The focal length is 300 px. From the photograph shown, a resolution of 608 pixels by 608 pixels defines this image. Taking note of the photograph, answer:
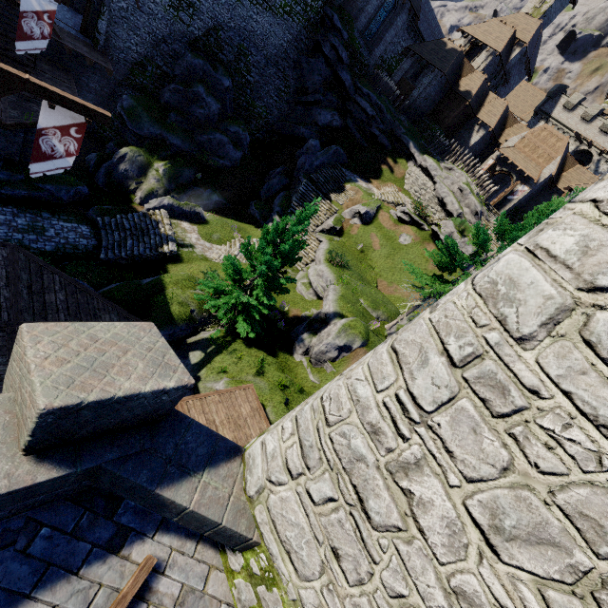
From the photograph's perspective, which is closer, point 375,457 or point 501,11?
point 375,457

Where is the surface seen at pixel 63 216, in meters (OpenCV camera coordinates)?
(-14.36, -5.24, 18.12)

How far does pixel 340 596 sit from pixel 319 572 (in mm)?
274

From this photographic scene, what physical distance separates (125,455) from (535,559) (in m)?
3.82

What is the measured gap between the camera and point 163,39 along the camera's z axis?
2364 centimetres

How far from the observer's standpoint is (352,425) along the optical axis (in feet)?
9.80

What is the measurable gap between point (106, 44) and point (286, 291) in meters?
24.4

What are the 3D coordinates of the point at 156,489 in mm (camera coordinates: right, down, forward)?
(-1654, 2080, 3404)

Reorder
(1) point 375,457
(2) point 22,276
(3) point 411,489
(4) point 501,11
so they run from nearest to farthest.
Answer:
(3) point 411,489, (1) point 375,457, (2) point 22,276, (4) point 501,11

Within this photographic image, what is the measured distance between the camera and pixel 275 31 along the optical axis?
2666 cm

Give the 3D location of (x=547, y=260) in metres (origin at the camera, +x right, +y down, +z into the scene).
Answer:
(1.72, -0.31, 2.15)

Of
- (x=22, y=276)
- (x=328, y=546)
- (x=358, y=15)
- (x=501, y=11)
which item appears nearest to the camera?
(x=328, y=546)

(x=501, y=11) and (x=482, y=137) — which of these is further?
(x=501, y=11)

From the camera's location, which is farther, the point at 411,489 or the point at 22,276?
the point at 22,276

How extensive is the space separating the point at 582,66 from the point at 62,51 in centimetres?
10592

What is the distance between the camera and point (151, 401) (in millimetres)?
3215

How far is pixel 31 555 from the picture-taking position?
3230mm

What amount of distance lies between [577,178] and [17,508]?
1904 inches

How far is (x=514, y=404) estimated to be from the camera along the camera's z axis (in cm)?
215

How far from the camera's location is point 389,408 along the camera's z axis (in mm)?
2754

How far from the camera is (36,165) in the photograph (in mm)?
9734

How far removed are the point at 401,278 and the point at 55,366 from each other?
949 inches

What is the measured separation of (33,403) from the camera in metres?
2.52
